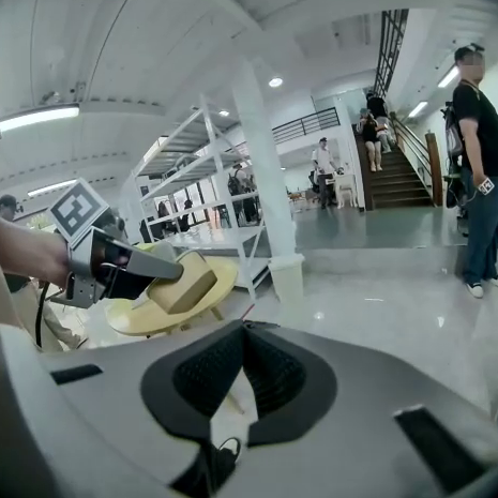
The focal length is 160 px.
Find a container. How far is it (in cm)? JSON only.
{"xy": [187, 287], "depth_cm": 21.8}
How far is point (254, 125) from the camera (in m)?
1.434
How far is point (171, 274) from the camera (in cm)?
20.8
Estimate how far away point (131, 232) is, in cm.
458.4
